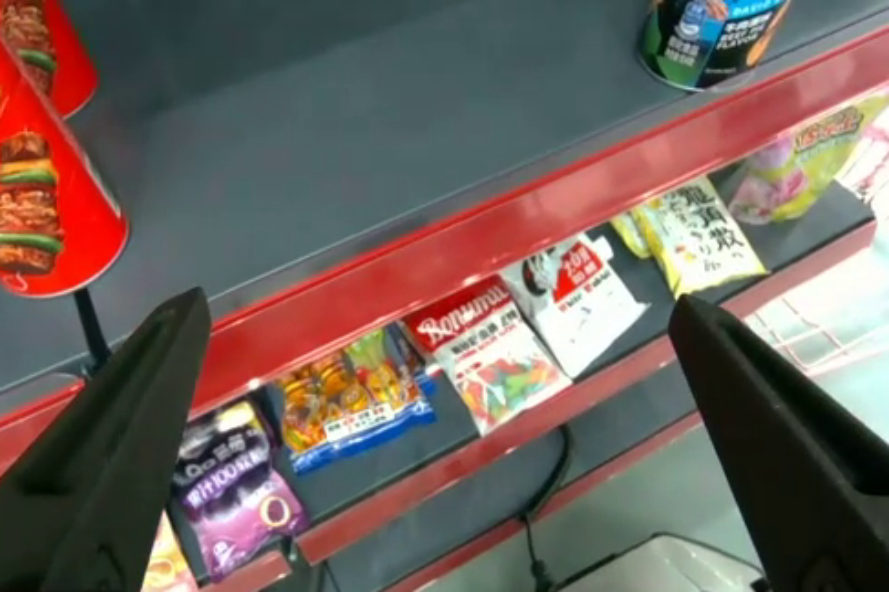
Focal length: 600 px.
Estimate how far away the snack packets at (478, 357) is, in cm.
70.7
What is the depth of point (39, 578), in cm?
6.4
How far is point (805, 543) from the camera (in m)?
0.086
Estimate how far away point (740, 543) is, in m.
1.114
